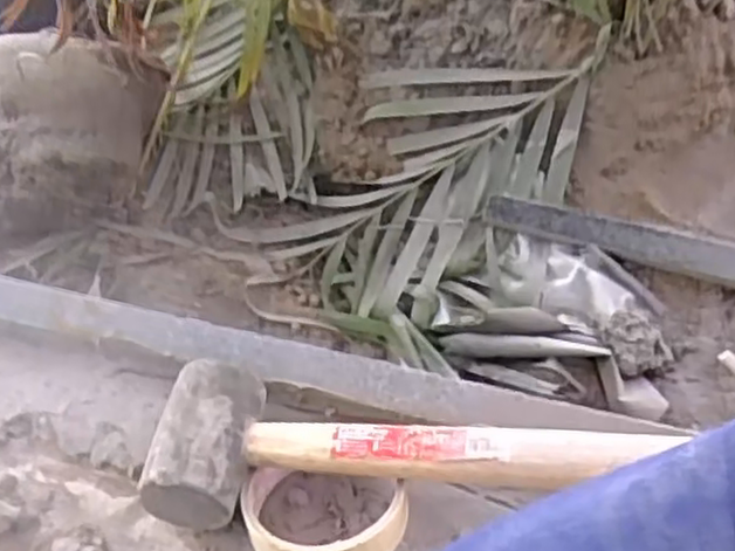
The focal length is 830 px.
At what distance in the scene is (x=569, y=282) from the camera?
65.8 cm

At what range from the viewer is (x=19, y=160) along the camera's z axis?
2.047 feet

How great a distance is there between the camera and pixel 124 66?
64.9cm

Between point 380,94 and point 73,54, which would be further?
point 380,94

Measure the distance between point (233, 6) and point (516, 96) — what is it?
29.4 cm

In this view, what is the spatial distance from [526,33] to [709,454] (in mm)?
575

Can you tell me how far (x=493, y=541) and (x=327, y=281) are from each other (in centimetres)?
46.8

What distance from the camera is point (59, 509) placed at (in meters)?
0.45

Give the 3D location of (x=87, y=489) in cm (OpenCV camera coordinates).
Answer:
(-15.7, 12.0, 45.8)

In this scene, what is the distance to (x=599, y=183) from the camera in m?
0.69

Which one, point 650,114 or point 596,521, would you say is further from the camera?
point 650,114

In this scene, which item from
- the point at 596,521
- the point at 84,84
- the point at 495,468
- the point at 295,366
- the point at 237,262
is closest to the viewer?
the point at 596,521

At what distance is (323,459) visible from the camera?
1.355 ft

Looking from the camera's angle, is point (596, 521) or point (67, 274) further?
point (67, 274)

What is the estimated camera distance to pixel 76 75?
24.93 inches

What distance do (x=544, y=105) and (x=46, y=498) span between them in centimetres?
48.4

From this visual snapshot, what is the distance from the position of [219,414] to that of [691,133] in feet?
1.48

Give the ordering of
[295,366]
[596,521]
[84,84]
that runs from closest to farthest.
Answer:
[596,521], [295,366], [84,84]

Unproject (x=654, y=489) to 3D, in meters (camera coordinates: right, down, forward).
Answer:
(0.075, 0.056, 0.213)

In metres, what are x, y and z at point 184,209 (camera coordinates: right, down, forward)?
(-0.158, -0.056, 0.726)

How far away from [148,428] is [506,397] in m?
0.20

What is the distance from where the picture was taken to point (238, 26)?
81.1cm

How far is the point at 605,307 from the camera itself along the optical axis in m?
0.65
